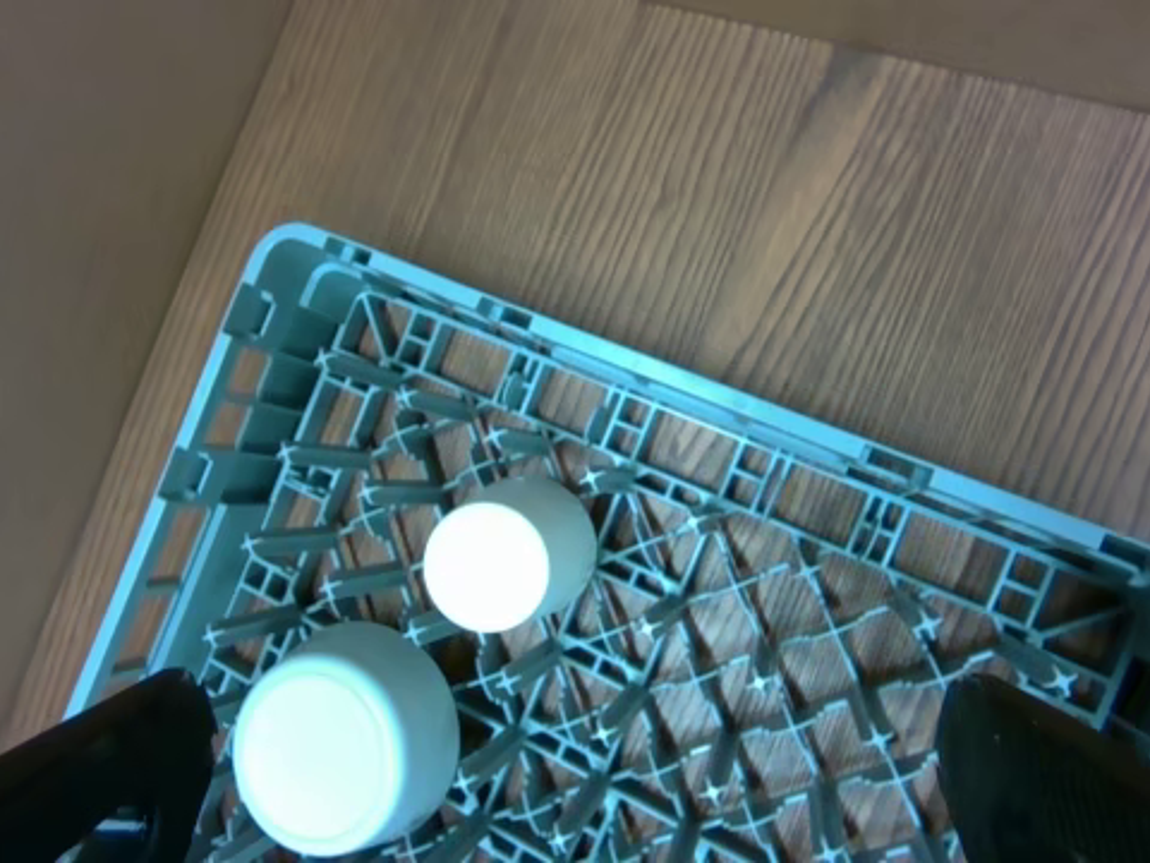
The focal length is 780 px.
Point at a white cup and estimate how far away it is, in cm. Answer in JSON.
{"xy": [348, 715], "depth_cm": 38.2}
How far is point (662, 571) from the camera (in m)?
0.437
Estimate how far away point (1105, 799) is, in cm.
6.7
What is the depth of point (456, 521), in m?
0.348
